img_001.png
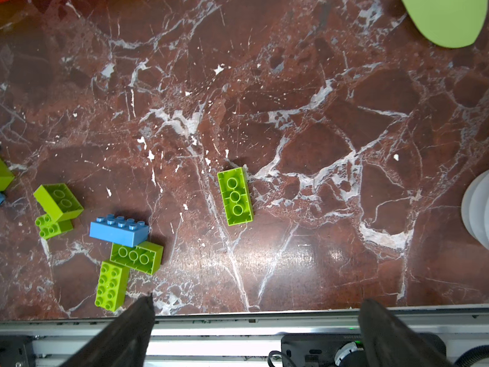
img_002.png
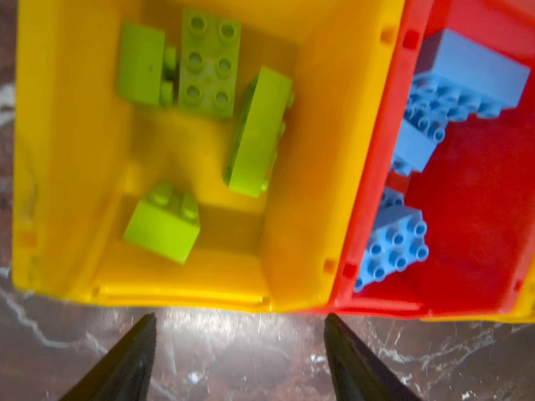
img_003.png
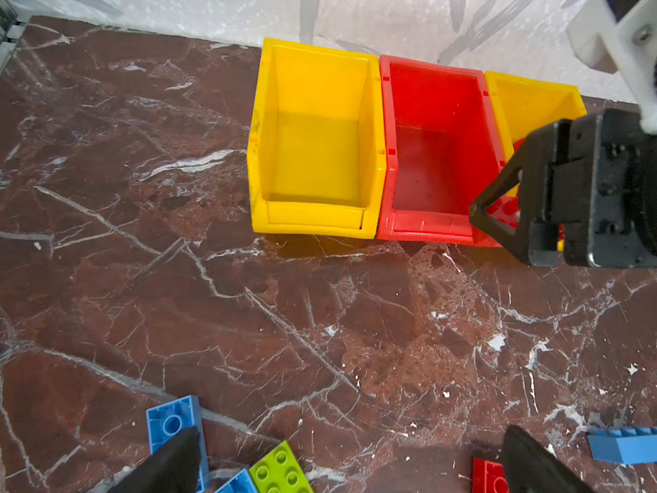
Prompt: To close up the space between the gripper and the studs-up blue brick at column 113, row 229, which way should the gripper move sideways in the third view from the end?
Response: Left

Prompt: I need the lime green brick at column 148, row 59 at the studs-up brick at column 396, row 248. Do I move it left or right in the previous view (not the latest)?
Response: Right

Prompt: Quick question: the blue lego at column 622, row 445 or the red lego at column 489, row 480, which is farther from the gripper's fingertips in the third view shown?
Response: The blue lego

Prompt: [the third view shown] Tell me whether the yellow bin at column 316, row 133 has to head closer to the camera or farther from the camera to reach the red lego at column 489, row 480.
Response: Closer

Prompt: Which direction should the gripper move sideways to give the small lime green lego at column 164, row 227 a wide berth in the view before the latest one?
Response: Right

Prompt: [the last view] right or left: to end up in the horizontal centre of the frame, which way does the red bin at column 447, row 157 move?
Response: Left

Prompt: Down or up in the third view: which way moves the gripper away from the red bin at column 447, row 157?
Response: Down

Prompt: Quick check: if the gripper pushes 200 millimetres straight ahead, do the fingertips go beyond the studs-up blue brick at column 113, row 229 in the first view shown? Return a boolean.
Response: True

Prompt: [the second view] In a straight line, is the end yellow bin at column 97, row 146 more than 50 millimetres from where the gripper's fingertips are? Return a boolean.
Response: True

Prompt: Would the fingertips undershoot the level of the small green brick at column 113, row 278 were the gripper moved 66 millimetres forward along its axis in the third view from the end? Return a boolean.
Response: True

